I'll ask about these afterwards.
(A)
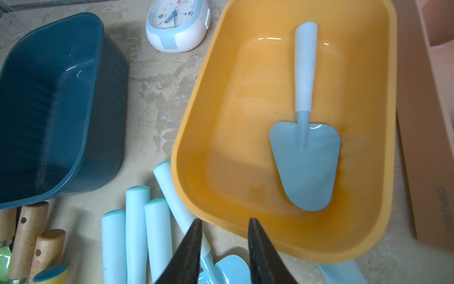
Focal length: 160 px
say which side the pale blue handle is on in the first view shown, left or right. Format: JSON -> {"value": "right"}
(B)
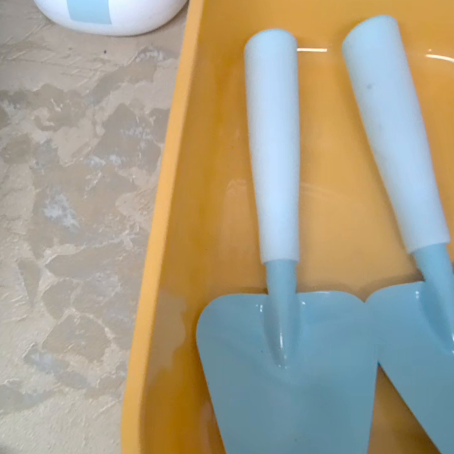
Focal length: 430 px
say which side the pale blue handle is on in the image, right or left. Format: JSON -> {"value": "right"}
